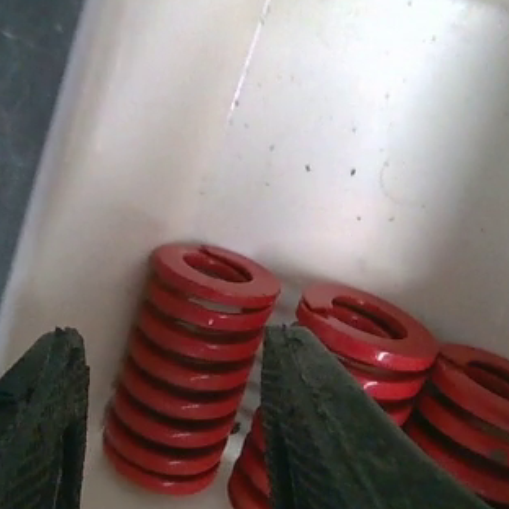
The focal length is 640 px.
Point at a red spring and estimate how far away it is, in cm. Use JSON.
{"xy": [203, 317], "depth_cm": 13.9}
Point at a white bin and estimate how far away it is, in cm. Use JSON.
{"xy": [380, 59], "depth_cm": 15.0}
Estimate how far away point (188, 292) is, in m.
0.14
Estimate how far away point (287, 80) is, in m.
0.16
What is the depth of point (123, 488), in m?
0.15
